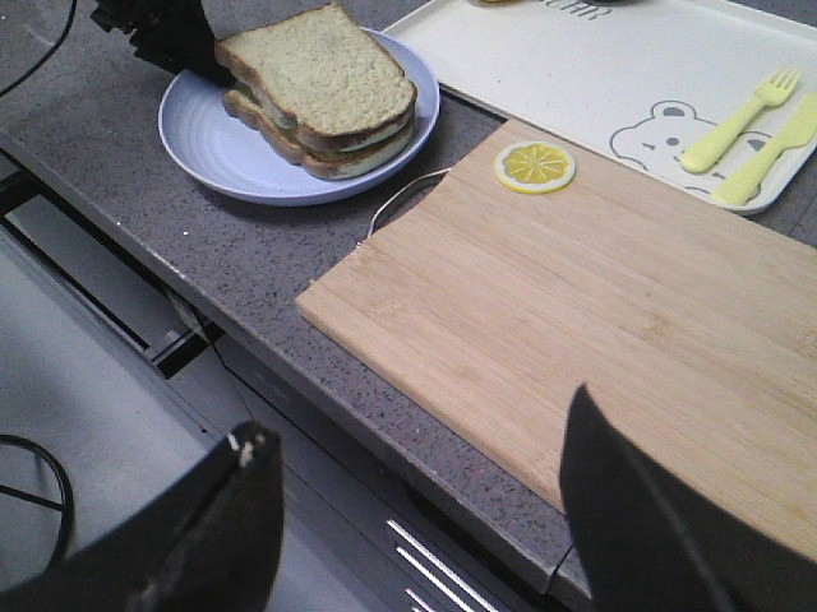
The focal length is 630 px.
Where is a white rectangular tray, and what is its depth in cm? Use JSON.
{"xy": [628, 79], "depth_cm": 55.0}
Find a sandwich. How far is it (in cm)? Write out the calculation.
Position in the image: (327, 96)
Opposite edges: (267, 139), (368, 35)
Span in the image = sqrt((368 - 267)^2 + (139 - 35)^2) = 145 px
Physical span ≈ 12.0 cm
Depth = focal length * physical span / span in the image = 630 * 12.0 / 145 = 52.1 cm
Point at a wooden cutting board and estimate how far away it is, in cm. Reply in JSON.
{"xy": [498, 298], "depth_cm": 39.1}
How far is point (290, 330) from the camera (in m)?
0.406
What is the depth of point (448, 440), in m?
0.350
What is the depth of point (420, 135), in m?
0.488
